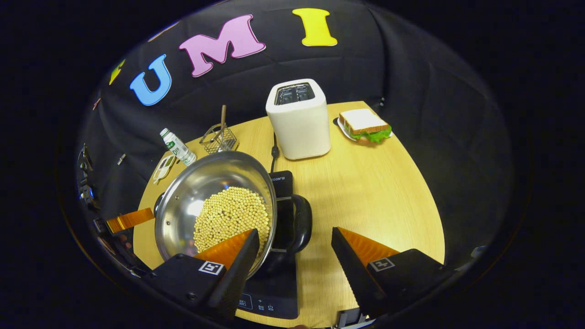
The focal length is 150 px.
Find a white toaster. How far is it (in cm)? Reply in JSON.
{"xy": [298, 119], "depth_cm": 28.3}
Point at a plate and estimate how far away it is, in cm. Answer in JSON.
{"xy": [344, 130], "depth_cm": 40.3}
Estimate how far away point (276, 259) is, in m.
0.198
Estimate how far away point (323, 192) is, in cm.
30.9
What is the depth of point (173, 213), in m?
0.232
